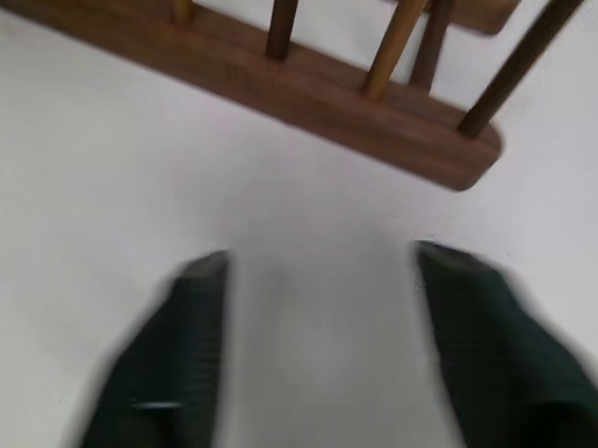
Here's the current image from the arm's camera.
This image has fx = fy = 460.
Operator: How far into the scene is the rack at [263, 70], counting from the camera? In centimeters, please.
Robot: 16.3
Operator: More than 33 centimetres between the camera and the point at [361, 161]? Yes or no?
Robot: no
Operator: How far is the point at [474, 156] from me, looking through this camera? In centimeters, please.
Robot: 16.0
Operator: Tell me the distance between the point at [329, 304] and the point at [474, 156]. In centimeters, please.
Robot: 7.6
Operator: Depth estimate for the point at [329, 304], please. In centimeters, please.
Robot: 12.8
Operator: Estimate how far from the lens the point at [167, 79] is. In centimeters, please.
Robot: 18.0
